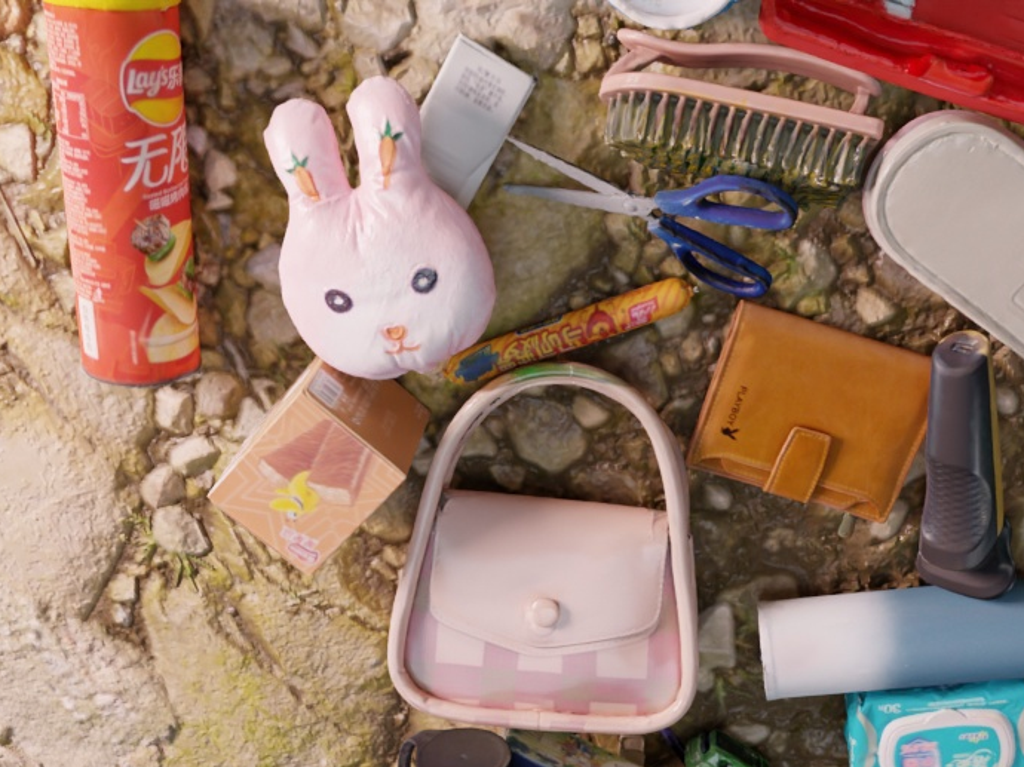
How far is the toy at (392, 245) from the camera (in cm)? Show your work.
Opposite edges: (360, 83), (436, 370)
Physical size across the line of sight: about 16.1 cm
Apparent size = sqrt((436 - 360)^2 + (370 - 83)^2) = 297 px
Focal length: about 1360 px
Distance from the camera = focal length * physical size / apparent size = 1360 * 16.1 / 297 = 73.7 cm
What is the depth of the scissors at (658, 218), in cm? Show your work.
Opposite edges: (510, 139), (766, 230)
Physical size across the line of sight: about 14.7 cm
Apparent size = sqrt((766 - 510)^2 + (230 - 139)^2) = 272 px
Distance from the camera = focal length * physical size / apparent size = 1360 * 14.7 / 272 = 73.5 cm
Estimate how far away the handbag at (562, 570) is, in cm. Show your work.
Opposite edges: (546, 362), (546, 730)
Physical size across the line of sight: about 22.7 cm
Apparent size = 730 - 362 = 368 px
Distance from the camera = focal length * physical size / apparent size = 1360 * 22.7 / 368 = 83.9 cm
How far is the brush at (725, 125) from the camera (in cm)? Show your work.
Opposite edges: (601, 82), (882, 139)
Physical size across the line of sight: about 15.0 cm
Apparent size = sqrt((882 - 601)^2 + (139 - 82)^2) = 287 px
Distance from the camera = focal length * physical size / apparent size = 1360 * 15.0 / 287 = 71.1 cm
